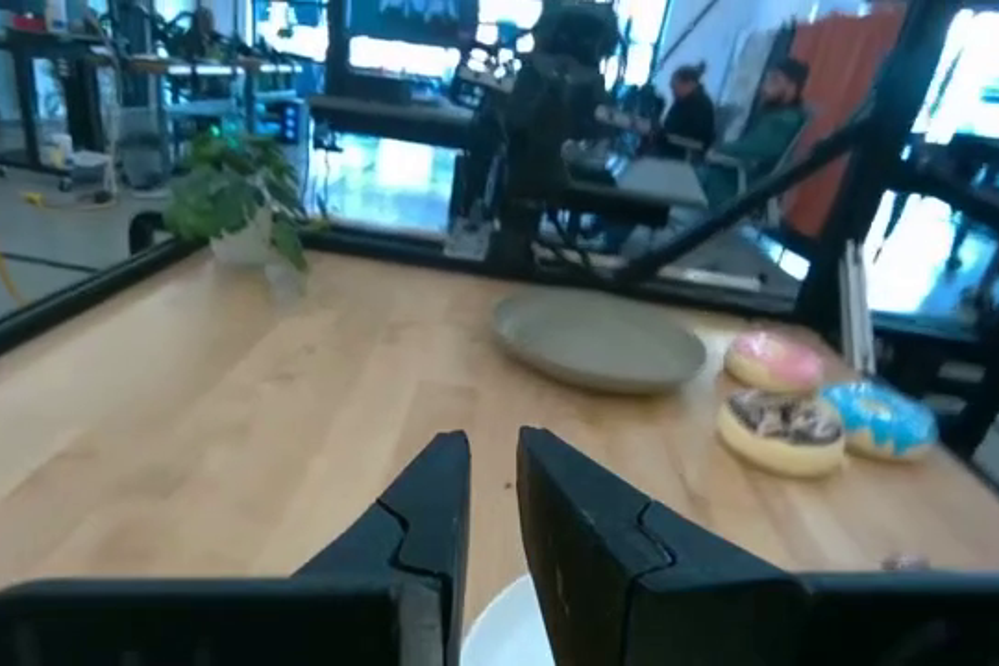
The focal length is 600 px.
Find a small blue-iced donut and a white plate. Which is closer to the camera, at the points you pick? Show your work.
Small blue-iced donut: at (890, 424), depth ~ 44.1 cm
White plate: at (507, 635), depth ~ 24.0 cm
Compare the depths: 24.0 < 44.1
Answer: white plate
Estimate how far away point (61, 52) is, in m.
3.590
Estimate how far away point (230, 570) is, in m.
0.275
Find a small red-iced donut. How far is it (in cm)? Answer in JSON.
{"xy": [770, 361], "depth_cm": 52.4}
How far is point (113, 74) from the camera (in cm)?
364.3
